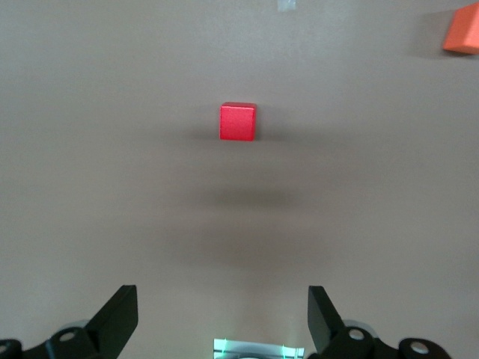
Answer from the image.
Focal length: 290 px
Prompt: Which side of the image would the red block seen at (236, 115) move toward on its way to the orange block seen at (462, 35), the left or the right?
Response: right

Prompt: Is the width of the red block seen at (236, 115) under 100 mm? Return a boolean.
Response: true

Prompt: From what you can see on screen, is the red block seen at (236, 115) up or down from the orange block seen at (462, 35)?
Response: down

